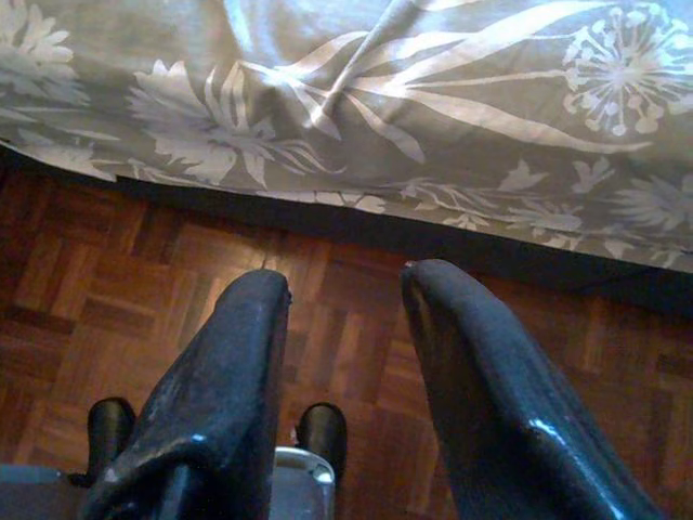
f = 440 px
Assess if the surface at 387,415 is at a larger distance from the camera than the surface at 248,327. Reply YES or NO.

YES

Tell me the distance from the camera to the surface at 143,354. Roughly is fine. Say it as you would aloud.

seventy-one centimetres

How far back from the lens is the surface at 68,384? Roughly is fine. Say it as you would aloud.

seventy-two centimetres

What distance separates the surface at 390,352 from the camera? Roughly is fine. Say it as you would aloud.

sixty-eight centimetres

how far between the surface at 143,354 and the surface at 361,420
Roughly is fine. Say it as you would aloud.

thirty-seven centimetres

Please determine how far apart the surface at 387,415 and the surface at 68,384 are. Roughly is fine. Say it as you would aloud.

fifty-three centimetres

